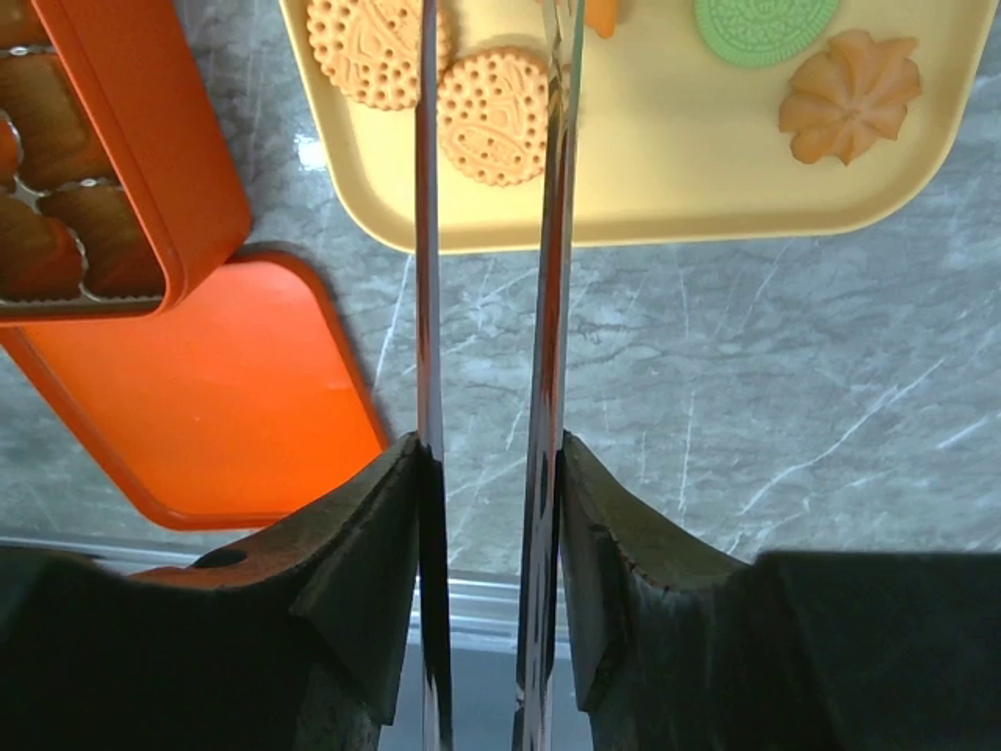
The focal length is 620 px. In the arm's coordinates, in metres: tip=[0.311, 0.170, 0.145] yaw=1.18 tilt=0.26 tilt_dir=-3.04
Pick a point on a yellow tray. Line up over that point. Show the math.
Yellow tray: at (685, 160)
Where the gripper would land: (540, 230)
Error right in the picture ≈ 0.054 m
Error up in the picture ≈ 0.030 m
Picture right, in the arm's axes = (cos(yaw), sin(yaw)) = (cos(1.18), sin(1.18)) = (0.381, 0.925)
Picture up, in the arm's axes = (-sin(yaw), cos(yaw)) = (-0.925, 0.381)
Move = error right * picture right + error up * picture up = 0.054 * (0.381, 0.925) + 0.030 * (-0.925, 0.381) = (-0.007, 0.061) m
New position = tip + move = (0.311, 0.170) + (-0.007, 0.061) = (0.304, 0.231) m
Distance to move = sqrt((-0.007)^2 + 0.061^2) = 0.061 m
Lined up before the move (within 0.02 m)? 0.061 >= 0.02, so no
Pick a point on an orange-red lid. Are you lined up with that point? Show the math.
Orange-red lid: at (224, 410)
Where the gripper would land: (540, 230)
Error right in the picture ≈ -0.175 m
Error up in the picture ≈ -0.119 m
Picture right, in the arm's axes = (cos(yaw), sin(yaw)) = (cos(1.18), sin(1.18)) = (0.381, 0.925)
Picture up, in the arm's axes = (-sin(yaw), cos(yaw)) = (-0.925, 0.381)
Move = error right * picture right + error up * picture up = -0.175 * (0.381, 0.925) + (-0.119) * (-0.925, 0.381) = (0.043, -0.207) m
New position = tip + move = (0.311, 0.170) + (0.043, -0.207) = (0.354, -0.037) m
Distance to move = sqrt(0.043^2 + (-0.207)^2) = 0.211 m
Lined up (within 0.02 m)? 0.211 >= 0.02, so no
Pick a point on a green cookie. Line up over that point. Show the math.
Green cookie: at (753, 32)
Where the gripper would land: (540, 230)
Error right in the picture ≈ 0.067 m
Error up in the picture ≈ 0.074 m
Picture right, in the arm's axes = (cos(yaw), sin(yaw)) = (cos(1.18), sin(1.18)) = (0.381, 0.925)
Picture up, in the arm's axes = (-sin(yaw), cos(yaw)) = (-0.925, 0.381)
Move = error right * picture right + error up * picture up = 0.067 * (0.381, 0.925) + 0.074 * (-0.925, 0.381) = (-0.043, 0.090) m
New position = tip + move = (0.311, 0.170) + (-0.043, 0.090) = (0.268, 0.260) m
Distance to move = sqrt((-0.043)^2 + 0.090^2) = 0.100 m
Lined up before the move (within 0.02 m)? 0.100 >= 0.02, so no
